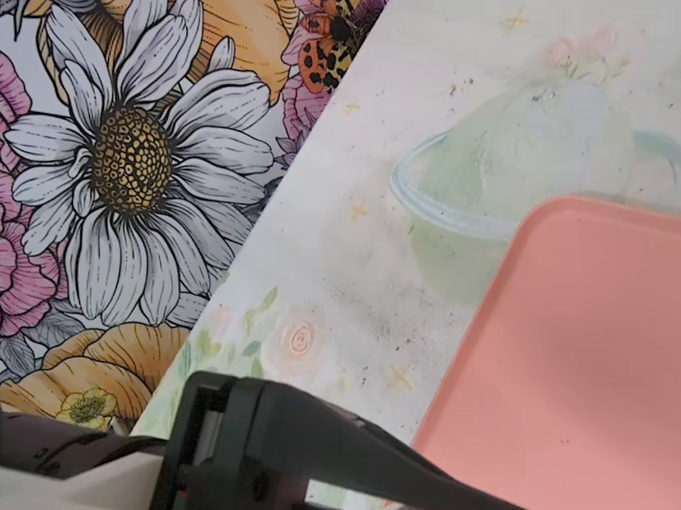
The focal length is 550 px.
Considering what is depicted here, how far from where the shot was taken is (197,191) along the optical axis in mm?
700

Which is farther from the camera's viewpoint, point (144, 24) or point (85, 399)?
point (85, 399)

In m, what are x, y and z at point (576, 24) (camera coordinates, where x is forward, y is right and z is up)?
(0.495, 0.210, 0.186)

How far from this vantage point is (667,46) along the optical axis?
1.383ft

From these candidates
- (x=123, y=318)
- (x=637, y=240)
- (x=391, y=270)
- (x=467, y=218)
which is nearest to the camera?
(x=637, y=240)

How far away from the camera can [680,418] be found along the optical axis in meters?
0.293

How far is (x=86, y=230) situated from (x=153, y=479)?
54.9cm

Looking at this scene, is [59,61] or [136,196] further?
[136,196]

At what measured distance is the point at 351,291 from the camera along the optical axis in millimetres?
544

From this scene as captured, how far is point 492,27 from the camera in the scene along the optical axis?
1.860ft

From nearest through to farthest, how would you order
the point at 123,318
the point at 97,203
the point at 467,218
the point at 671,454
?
the point at 671,454 → the point at 467,218 → the point at 97,203 → the point at 123,318

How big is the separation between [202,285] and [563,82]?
480 mm

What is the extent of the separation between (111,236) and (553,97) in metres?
0.482

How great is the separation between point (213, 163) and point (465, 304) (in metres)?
0.377

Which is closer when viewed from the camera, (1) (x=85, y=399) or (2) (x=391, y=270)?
(2) (x=391, y=270)

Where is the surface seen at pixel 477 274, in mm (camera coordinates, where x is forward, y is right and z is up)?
(450, 115, -17)

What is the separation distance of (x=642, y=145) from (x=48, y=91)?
1.747ft

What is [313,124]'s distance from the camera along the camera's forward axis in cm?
74.8

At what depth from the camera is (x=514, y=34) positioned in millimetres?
542

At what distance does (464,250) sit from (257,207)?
347 mm

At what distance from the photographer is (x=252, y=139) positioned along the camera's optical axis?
71.4 cm

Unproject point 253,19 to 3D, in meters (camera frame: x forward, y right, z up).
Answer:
(0.674, -0.085, 0.229)

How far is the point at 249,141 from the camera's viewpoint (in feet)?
2.336
